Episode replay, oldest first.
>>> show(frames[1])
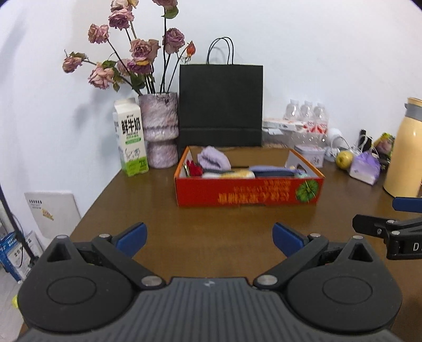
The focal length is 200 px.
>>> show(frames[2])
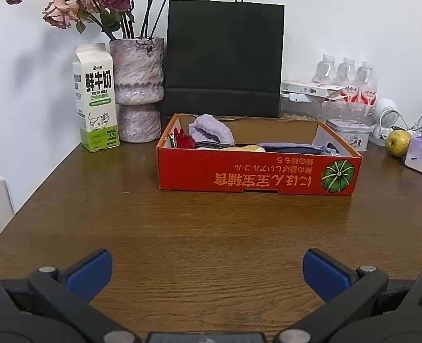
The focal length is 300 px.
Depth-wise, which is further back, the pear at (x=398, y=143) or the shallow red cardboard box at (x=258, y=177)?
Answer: The pear
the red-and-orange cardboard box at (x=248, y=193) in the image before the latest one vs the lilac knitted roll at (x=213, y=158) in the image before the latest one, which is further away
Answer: The lilac knitted roll
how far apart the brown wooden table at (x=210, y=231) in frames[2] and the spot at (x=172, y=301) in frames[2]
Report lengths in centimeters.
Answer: Approx. 12.3 centimeters
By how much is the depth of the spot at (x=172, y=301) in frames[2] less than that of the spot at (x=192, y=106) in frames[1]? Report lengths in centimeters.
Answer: 29.0 centimeters
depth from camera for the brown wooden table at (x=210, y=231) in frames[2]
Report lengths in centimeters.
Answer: Approx. 37.3 centimeters
